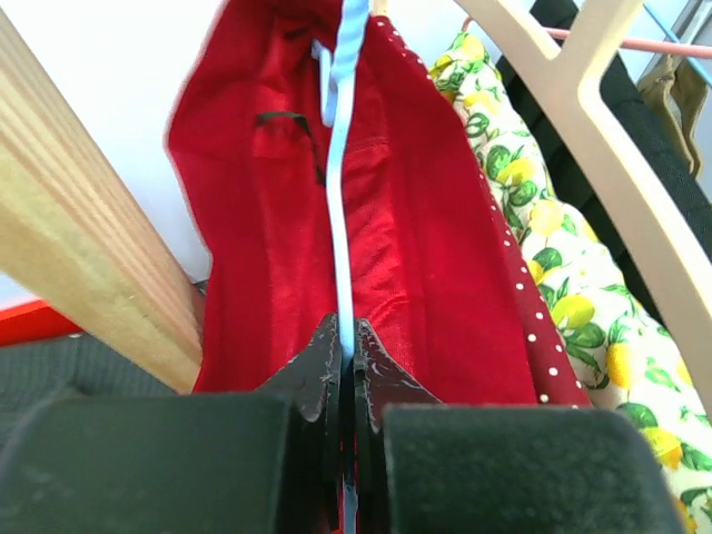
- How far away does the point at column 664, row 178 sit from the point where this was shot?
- around 26.5 cm
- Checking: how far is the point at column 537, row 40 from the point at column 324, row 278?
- around 12.5 cm
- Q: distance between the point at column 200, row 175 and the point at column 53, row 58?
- around 23.4 cm
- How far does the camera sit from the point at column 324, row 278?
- around 20.1 cm
